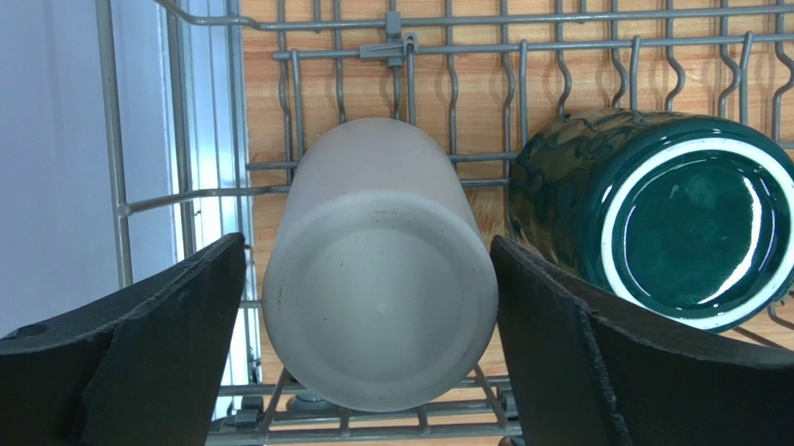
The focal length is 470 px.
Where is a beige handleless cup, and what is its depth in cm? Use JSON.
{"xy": [378, 285], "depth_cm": 11.6}
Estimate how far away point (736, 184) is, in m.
0.157
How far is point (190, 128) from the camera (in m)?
0.225
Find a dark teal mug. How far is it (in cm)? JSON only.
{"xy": [680, 220], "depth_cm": 15.9}
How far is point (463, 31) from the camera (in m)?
0.245
